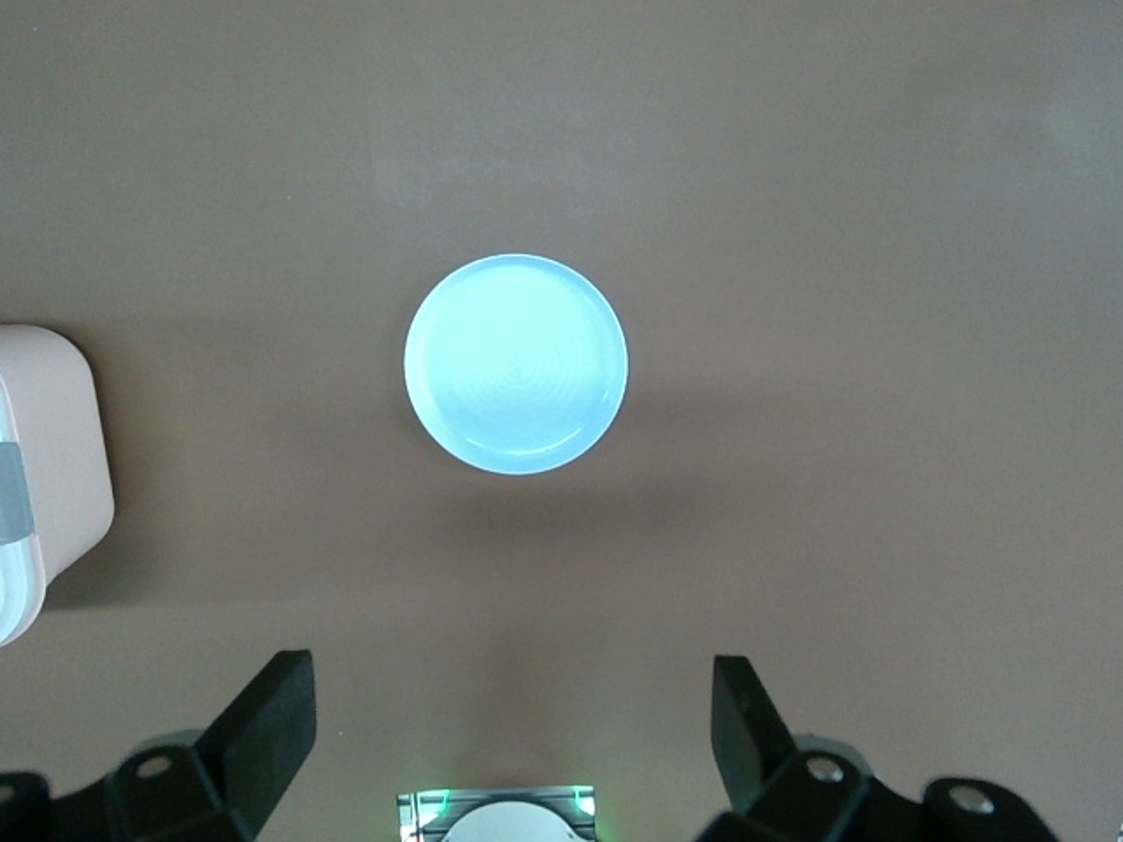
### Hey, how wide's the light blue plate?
7.3 in.

